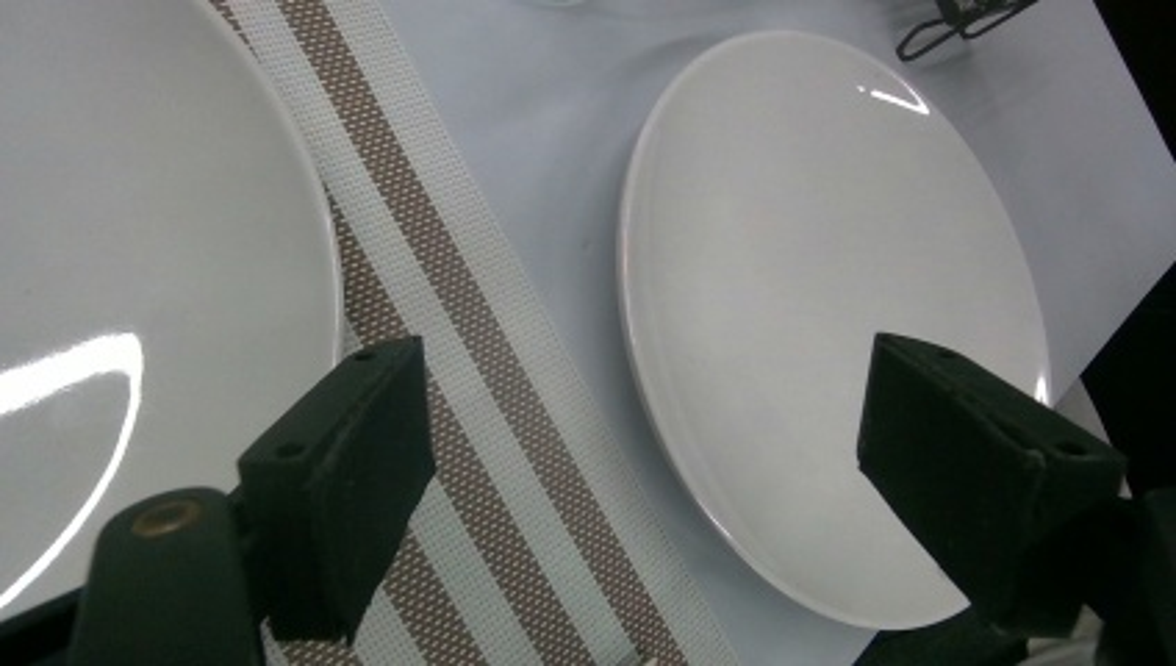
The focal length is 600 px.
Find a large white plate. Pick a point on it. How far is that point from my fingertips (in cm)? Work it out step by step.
Where the fingertips would meet: pixel (639, 372), depth ≈ 11.4 cm
Large white plate: pixel (819, 228), depth ≈ 22.4 cm
Ahead = object depth - fingertip depth = 22.4 - 11.4 = 11.0 cm
Right of the fingertips ≈ 7.7 cm
Down from the fingertips ≈ -4.6 cm
Total distance = √(ahead² + right² + down²) = √(11.0² + 7.7² + (-4.6)²) = 14.2 cm
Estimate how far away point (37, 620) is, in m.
0.06
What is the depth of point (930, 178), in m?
0.25
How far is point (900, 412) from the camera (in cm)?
8.7
